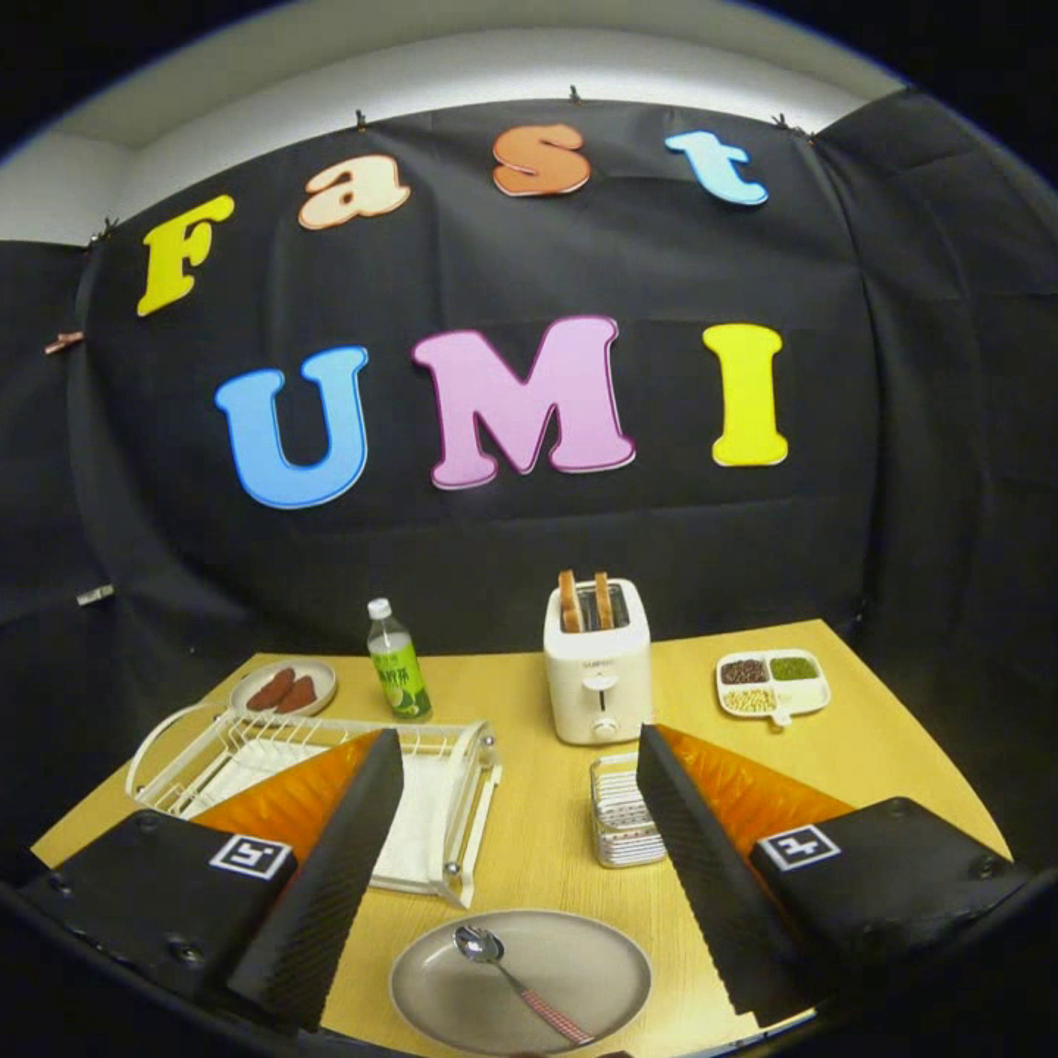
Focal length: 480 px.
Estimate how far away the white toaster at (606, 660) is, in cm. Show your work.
Actual span ≈ 11.3 cm
Edge pixels: (547, 668), (649, 656)
Apparent span = √((649 − 547)² + (668 − 656)²) = 103 px
Depth = focal length × actual span / apparent span = 480 × 11.3 / 103 = 52.7 cm
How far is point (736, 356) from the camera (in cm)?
74.3
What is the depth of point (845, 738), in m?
0.446
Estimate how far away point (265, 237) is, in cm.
67.3
